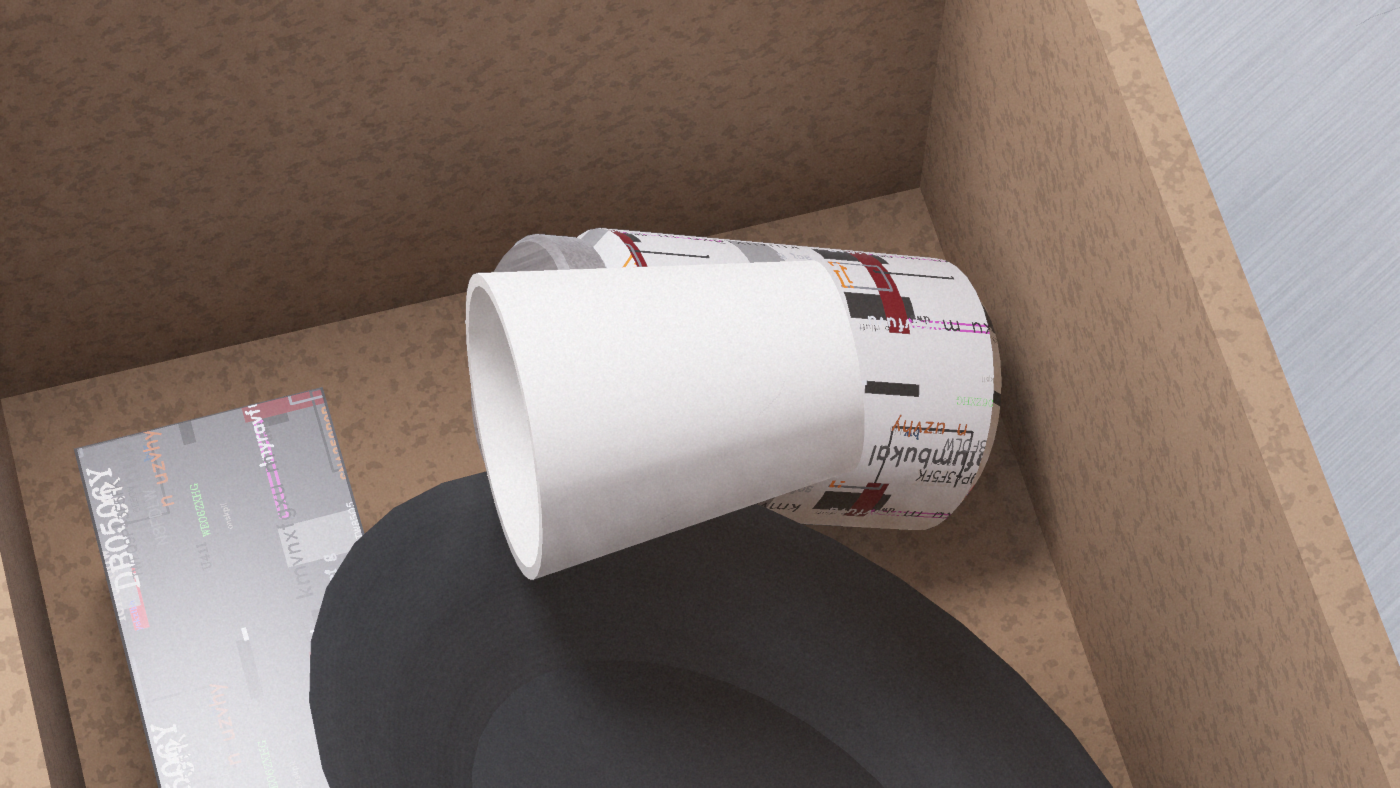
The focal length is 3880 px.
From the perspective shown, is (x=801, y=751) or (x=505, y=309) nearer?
(x=505, y=309)

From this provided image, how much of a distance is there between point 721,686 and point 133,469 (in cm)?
17.2

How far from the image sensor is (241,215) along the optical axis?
3.486 feet

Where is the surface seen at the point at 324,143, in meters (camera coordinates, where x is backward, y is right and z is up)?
(-1.042, -0.101, 0.067)

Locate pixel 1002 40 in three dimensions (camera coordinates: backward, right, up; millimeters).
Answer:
(-1013, 79, 92)

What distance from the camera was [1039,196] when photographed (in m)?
1.013

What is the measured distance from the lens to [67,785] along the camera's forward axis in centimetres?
92.4

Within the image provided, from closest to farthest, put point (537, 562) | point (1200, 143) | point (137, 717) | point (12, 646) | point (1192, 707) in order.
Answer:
1. point (12, 646)
2. point (537, 562)
3. point (1192, 707)
4. point (137, 717)
5. point (1200, 143)

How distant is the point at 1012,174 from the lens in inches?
40.81

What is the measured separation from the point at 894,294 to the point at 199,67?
0.196 m

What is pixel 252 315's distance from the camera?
1.111m

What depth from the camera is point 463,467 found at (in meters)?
1.106

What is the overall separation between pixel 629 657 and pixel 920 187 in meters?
0.250

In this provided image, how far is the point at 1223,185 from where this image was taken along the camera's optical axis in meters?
1.159

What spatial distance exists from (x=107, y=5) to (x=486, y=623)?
0.596ft

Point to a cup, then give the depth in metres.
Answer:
[655, 398], 0.889 metres

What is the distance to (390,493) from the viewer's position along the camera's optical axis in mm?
1102

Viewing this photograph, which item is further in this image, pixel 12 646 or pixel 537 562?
pixel 537 562
